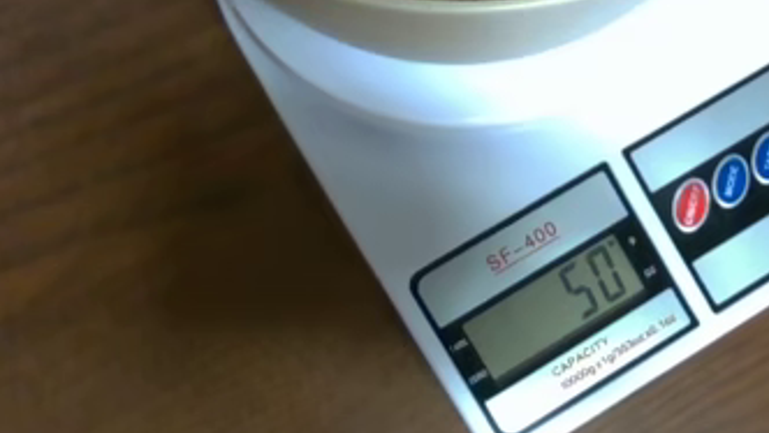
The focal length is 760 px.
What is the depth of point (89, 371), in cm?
22.5
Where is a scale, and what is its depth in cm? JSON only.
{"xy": [596, 193], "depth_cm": 21.7}
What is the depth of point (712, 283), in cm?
22.1
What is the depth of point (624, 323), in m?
0.218
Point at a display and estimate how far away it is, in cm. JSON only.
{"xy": [591, 283], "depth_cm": 21.7}
